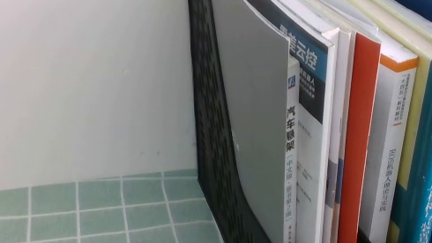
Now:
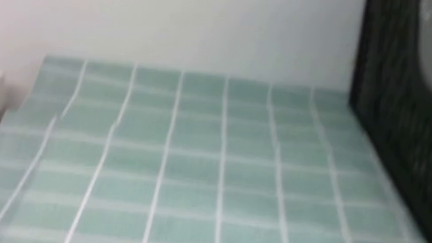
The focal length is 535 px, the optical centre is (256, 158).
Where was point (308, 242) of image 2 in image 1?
out of view
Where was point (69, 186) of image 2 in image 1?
out of view
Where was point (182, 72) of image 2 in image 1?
[29, 188]
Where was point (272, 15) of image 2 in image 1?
[108, 122]
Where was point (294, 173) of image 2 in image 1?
out of view
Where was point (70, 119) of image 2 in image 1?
out of view
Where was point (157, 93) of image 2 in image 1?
[6, 222]
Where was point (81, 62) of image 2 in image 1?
out of view
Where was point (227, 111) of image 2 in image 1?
[81, 227]
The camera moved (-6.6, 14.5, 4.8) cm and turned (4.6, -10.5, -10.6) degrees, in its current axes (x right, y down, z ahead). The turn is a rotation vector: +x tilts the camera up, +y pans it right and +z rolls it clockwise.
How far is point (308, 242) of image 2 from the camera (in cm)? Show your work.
In image 1: out of view, so can't triangulate
Depth by eye ≈ 39.8 cm
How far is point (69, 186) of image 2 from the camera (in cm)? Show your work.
In image 1: out of view, so can't triangulate
Depth by eye ≈ 41.2 cm
